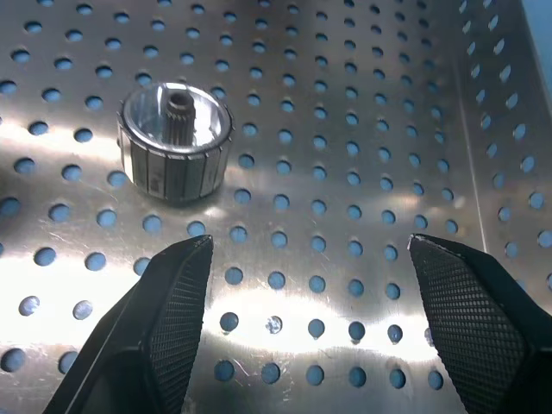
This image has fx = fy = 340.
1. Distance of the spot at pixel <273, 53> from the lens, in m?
Roughly 0.188 meters
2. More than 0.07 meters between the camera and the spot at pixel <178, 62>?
Yes
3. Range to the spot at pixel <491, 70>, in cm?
Roughly 20.1 centimeters
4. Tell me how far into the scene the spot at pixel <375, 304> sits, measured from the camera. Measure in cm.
Roughly 14.6 centimeters
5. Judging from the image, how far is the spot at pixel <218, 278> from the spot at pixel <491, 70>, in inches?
Roughly 7.8 inches
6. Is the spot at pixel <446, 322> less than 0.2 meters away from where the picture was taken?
Yes
